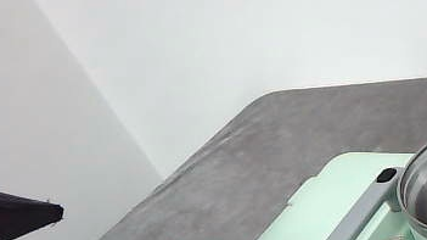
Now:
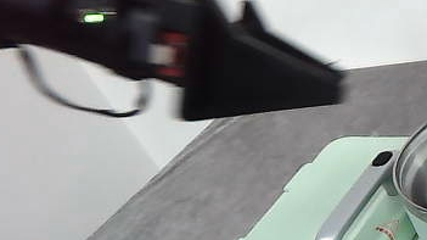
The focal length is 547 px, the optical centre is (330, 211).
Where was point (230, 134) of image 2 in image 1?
[234, 146]
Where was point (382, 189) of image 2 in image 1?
[386, 205]
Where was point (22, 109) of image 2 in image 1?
[28, 116]
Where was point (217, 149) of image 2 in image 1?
[220, 160]
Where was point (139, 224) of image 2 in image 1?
[141, 234]
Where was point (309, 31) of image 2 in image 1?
[315, 46]
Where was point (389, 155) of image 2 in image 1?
[393, 172]
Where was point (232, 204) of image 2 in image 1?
[235, 216]
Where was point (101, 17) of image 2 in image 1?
moved
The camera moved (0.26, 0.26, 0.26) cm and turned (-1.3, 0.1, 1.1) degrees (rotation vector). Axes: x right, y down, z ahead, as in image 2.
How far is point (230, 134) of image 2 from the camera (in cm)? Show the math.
In image 1: (234, 146)
Lens distortion: small
With the camera's turn undone = (234, 146) rotated by (1.3, -0.1, -1.1) degrees = (231, 135)
Disparity in x = 231 − 230 = 1 px, too small to triangulate
Depth ≈ 102.7 cm
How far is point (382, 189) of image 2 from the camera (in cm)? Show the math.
In image 1: (386, 205)
Lens distortion: small
With the camera's turn undone = (386, 205) rotated by (1.3, -0.1, -1.1) degrees = (385, 192)
Disparity in x = 385 − 382 = 3 px, too small to triangulate
Depth ≈ 50.0 cm
